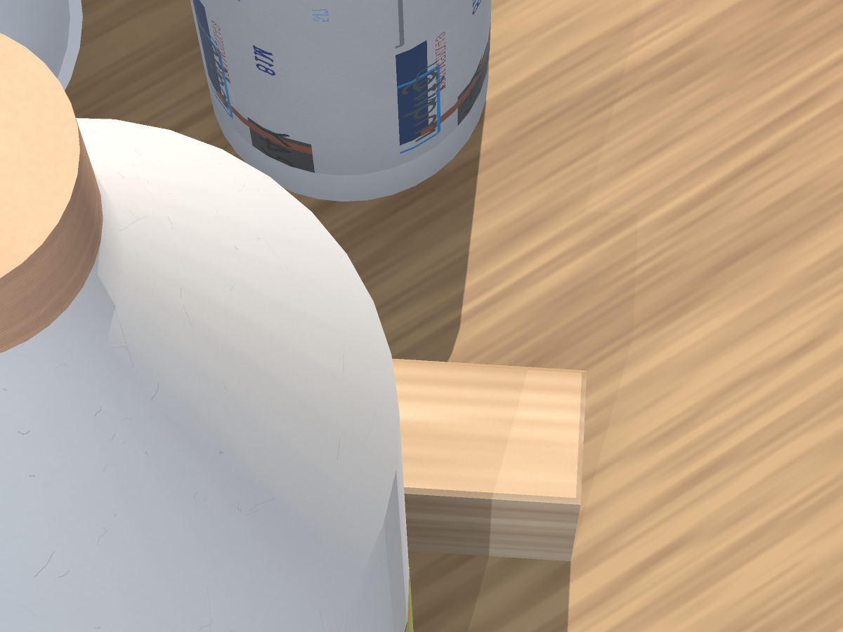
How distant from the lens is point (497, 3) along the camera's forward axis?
1.907 feet

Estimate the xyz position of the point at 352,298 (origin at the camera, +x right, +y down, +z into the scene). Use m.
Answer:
(-0.009, -0.002, 0.294)

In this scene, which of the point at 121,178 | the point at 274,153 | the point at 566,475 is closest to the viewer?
the point at 121,178

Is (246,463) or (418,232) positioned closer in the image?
(246,463)

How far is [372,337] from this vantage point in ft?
0.966

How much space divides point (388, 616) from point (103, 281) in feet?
0.345

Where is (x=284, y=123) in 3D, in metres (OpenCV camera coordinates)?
(-0.031, -0.044, 0.527)

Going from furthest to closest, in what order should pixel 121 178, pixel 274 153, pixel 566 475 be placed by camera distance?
pixel 274 153
pixel 566 475
pixel 121 178

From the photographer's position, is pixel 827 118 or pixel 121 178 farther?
pixel 827 118

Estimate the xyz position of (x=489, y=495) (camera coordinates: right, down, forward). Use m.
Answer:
(0.014, 0.038, 0.486)

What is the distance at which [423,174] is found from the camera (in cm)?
56.0

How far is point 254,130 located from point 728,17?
0.126m

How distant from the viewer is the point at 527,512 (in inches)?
19.42

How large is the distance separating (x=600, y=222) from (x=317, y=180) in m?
0.069

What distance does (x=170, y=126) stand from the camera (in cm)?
57.0

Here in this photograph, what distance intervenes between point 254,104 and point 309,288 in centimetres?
24.8

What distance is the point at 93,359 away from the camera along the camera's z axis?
243mm

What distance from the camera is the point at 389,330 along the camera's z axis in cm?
54.9

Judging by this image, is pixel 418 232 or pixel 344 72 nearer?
pixel 344 72

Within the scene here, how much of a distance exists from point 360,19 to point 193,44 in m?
0.109

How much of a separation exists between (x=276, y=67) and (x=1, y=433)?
26.8 centimetres

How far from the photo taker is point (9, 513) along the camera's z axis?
9.84 inches

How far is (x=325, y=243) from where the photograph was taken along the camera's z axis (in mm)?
299
